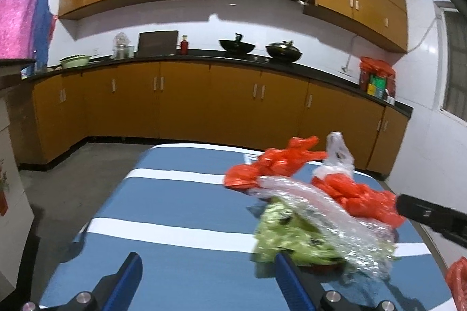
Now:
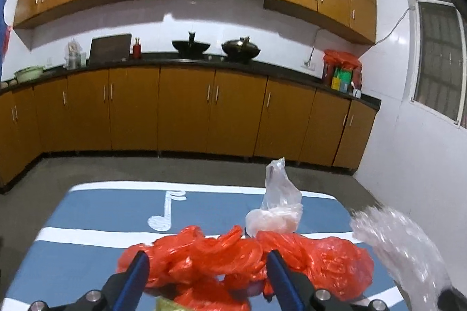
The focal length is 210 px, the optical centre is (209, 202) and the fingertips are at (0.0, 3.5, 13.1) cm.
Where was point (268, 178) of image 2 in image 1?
[329, 143]
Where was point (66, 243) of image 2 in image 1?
[162, 179]
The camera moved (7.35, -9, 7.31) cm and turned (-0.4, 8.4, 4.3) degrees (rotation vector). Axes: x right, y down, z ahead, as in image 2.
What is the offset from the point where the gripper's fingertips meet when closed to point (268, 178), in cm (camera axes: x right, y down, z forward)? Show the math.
Match in image 1: (329, 143)
Lens distortion: too large to triangulate
Estimated depth ≈ 28.0 cm
Right of the camera ≈ 8.2 cm
Down from the camera ≈ -3.4 cm
From the fingertips = (right, down, depth) - fingertips = (8.2, -3.4, 28.0) - (0.0, 3.5, 13.1) = (8.2, -6.9, 14.9) cm
Would the fingertips close on that exact spot? no
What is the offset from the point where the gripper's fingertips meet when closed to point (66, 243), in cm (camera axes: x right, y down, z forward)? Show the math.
Match in image 1: (162, 179)
Lens distortion: too large to triangulate
Estimated depth ≈ 23.8 cm
Right of the camera ≈ -19.8 cm
Down from the camera ≈ 5.7 cm
From the fingertips = (right, down, depth) - fingertips = (-19.8, 5.7, 23.8) - (0.0, 3.5, 13.1) = (-19.8, 2.2, 10.7) cm
Would the fingertips close on that exact spot? no
